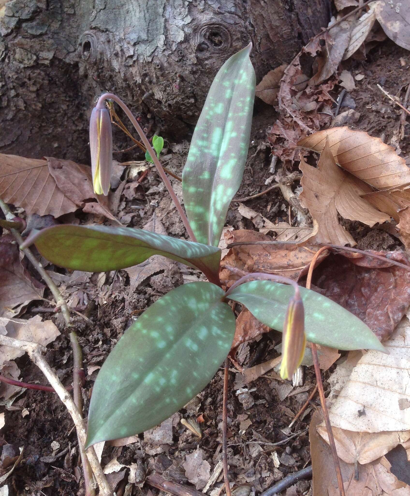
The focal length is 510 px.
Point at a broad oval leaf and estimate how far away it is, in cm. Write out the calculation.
Pixel: (219, 148)
Edge pixels: (198, 240), (241, 49)
Size in pixels = sqrt((241 - 198)**2 + (240 - 49)**2) = 196 px
Physical size ~ 8.3 cm
Distance from the camera = focal length * physical size / size in pixels = 510 * 8.3 / 196 = 21.6 cm
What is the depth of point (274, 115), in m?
0.269
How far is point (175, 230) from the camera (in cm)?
25.5
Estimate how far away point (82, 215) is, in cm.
27.9
